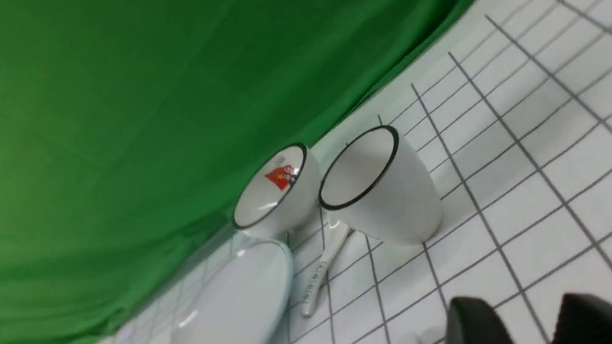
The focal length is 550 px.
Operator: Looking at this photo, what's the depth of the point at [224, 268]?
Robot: 60.4cm.
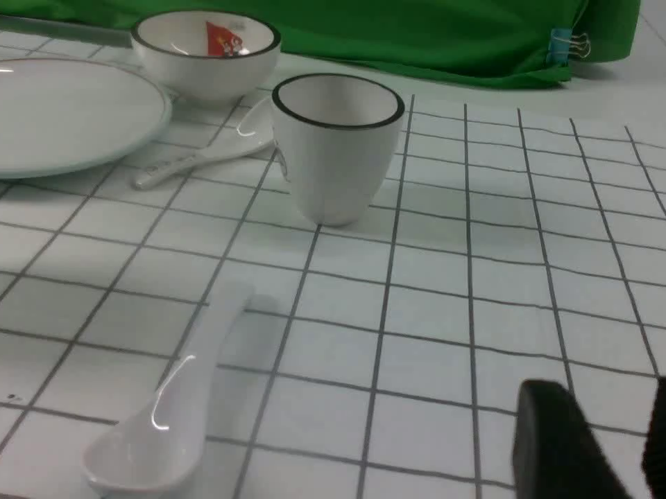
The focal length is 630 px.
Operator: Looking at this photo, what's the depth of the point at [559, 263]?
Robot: 39.0cm.
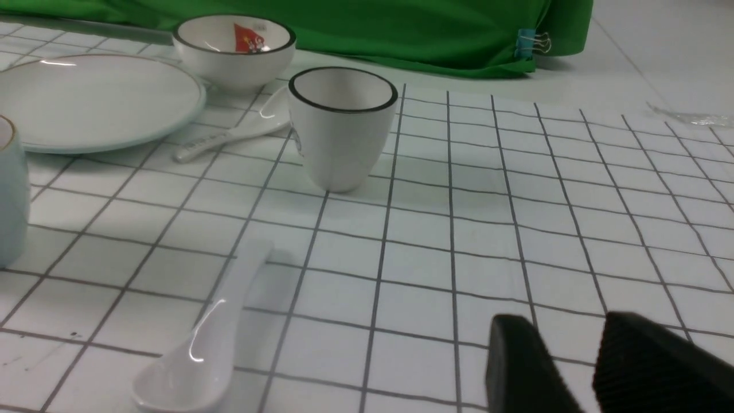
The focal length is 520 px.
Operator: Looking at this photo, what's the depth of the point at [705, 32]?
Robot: 91.7cm.
